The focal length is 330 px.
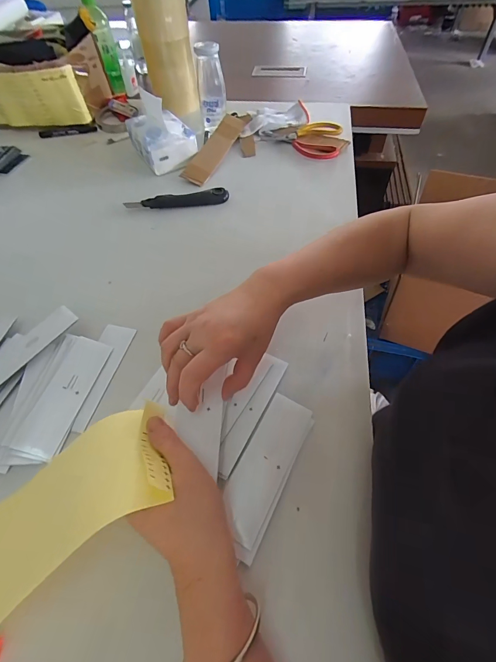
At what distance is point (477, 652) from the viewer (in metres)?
0.175

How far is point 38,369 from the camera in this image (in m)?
0.399

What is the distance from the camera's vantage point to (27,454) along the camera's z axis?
35.5 centimetres

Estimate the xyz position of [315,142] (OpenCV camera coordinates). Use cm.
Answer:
(14.2, -39.7, 65.8)

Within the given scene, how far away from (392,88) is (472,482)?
979mm

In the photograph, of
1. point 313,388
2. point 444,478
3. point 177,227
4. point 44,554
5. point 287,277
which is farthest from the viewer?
point 177,227

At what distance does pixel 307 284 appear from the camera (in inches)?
13.27

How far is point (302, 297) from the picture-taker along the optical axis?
1.128 feet

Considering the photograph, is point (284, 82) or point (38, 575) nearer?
point (38, 575)

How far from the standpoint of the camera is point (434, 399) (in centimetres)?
25.9

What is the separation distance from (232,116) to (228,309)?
59.8 centimetres

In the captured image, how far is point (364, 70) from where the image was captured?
893 millimetres

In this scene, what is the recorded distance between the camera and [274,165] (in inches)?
25.13

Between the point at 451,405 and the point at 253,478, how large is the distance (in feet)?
0.623

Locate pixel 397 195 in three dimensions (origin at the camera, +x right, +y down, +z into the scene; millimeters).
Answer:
(495, -447, 1044)

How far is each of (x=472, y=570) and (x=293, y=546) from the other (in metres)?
0.161

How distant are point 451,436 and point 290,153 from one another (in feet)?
1.995

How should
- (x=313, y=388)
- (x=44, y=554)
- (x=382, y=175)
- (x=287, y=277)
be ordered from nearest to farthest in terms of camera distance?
1. (x=44, y=554)
2. (x=287, y=277)
3. (x=313, y=388)
4. (x=382, y=175)

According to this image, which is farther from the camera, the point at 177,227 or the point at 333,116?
the point at 333,116

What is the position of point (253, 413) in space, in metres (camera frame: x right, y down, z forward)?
(0.006, 0.087, 0.365)

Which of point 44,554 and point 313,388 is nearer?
point 44,554

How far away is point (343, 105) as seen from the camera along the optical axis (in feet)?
2.580

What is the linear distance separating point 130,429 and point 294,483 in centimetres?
16.6
